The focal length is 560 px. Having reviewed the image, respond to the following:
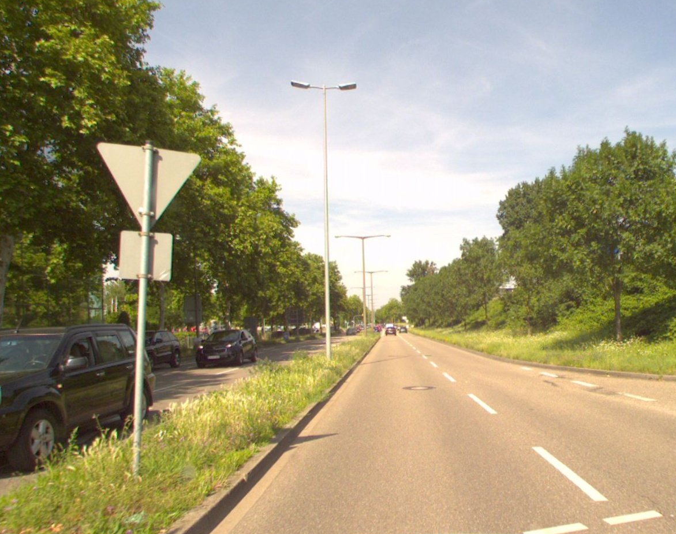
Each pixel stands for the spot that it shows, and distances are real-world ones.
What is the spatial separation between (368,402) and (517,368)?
9231 mm

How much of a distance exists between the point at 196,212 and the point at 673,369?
91.3 feet

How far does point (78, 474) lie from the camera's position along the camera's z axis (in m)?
4.84

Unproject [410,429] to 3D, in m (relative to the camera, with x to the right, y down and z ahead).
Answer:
(1.04, 2.26, 7.68)

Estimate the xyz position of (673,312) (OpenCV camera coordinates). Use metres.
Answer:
(13.64, 1.73, 20.63)

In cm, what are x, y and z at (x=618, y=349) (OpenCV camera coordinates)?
(1004, 286, 1839)

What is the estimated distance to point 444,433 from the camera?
7286 millimetres

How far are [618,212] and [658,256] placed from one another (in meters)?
2.33

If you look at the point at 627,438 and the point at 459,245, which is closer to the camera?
the point at 627,438

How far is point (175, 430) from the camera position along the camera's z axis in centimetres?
696

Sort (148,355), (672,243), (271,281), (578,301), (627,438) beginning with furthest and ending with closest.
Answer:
(271,281), (578,301), (672,243), (627,438), (148,355)

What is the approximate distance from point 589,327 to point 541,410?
2196 cm

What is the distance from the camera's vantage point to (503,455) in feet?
19.2

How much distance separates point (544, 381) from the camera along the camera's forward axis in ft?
45.4

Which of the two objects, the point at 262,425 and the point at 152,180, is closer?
the point at 152,180

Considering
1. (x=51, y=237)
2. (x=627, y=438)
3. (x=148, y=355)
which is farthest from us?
(x=51, y=237)

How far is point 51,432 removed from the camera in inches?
280

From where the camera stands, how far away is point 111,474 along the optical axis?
4.57m

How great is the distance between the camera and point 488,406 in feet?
31.6

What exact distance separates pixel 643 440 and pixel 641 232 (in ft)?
48.4

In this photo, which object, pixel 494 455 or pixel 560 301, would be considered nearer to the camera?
pixel 494 455

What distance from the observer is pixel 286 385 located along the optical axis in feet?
33.7

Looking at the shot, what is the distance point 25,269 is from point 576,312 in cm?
2865
